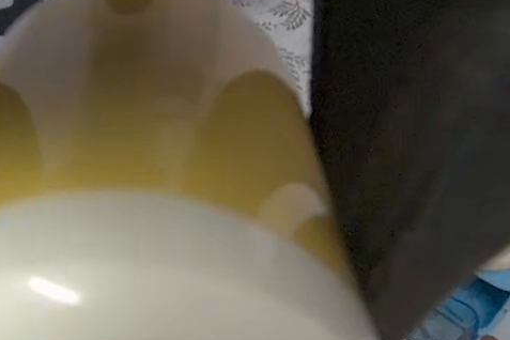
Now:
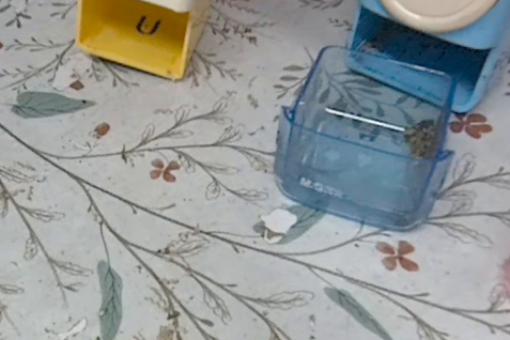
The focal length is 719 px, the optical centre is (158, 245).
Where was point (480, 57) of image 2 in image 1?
[508, 294]
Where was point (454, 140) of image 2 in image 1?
out of view
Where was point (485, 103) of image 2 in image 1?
[500, 324]
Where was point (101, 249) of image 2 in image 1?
out of view
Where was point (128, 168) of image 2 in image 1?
out of view
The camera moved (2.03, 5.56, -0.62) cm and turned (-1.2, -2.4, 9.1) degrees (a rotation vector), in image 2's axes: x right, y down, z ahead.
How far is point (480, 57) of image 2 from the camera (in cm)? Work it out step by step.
Same point in image 1: (508, 294)
Lens distortion: small, but non-square pixels can throw off triangulation
Estimated depth ≈ 27.2 cm
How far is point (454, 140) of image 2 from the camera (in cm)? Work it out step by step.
Same point in image 1: out of view, so can't triangulate
Estimated depth ≈ 28.1 cm
